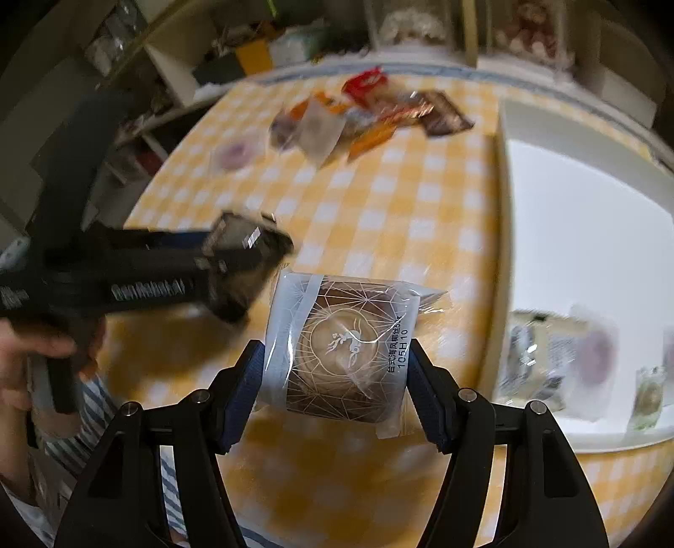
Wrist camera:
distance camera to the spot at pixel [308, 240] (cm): 20.4
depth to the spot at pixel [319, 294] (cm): 12.6
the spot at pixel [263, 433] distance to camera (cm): 15.0
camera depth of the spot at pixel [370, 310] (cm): 11.9
